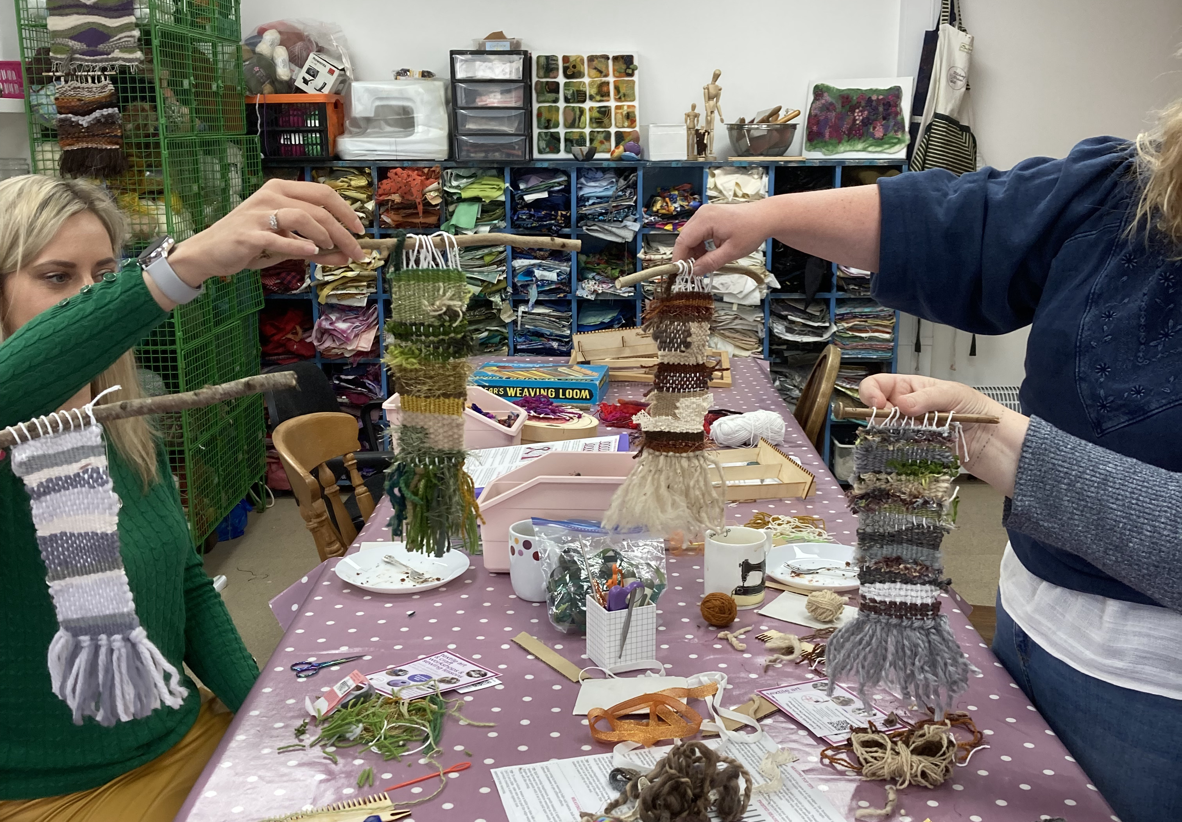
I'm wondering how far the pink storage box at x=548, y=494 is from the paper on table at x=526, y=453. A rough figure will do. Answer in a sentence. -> The real-world distance between the paper on table at x=526, y=453 and the pink storage box at x=548, y=494 is approximately 0.3 m.
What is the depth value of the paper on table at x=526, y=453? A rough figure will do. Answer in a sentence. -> The depth at the paper on table at x=526, y=453 is 2.1 m.
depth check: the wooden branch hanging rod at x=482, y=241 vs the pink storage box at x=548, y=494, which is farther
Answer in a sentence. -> Of the pair the wooden branch hanging rod at x=482, y=241 and the pink storage box at x=548, y=494, the one farther out is the pink storage box.
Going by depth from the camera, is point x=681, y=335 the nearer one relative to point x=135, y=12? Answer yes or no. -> yes
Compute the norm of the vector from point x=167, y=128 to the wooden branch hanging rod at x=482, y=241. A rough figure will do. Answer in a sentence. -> The segment joining point x=167, y=128 and the wooden branch hanging rod at x=482, y=241 has a length of 1.9 m.
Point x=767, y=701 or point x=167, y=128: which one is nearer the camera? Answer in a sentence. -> Measured from the camera, the closer of point x=767, y=701 and point x=167, y=128 is point x=767, y=701.
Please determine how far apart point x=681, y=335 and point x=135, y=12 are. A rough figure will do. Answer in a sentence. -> Measured in 3D, the distance from point x=681, y=335 to point x=135, y=12 is 1.9 m.
